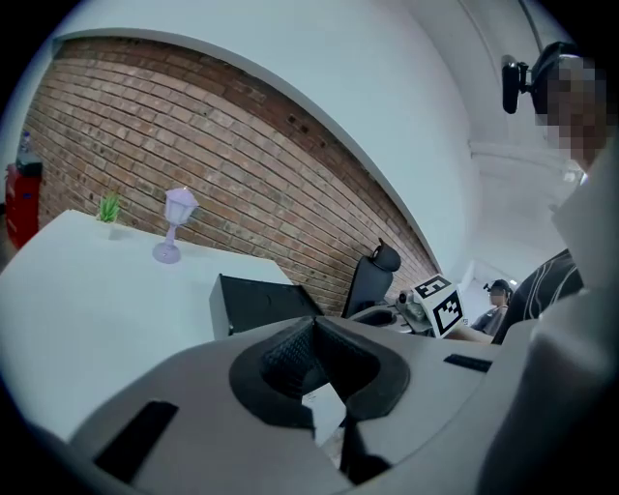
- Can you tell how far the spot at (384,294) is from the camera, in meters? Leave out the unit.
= 0.981
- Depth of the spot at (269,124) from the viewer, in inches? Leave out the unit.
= 20.0
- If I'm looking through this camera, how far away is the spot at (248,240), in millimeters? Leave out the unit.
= 676
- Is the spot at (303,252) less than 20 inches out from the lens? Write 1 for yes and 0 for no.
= 0
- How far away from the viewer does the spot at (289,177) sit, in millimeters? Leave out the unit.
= 636
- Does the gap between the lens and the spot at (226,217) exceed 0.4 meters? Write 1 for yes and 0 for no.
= 1
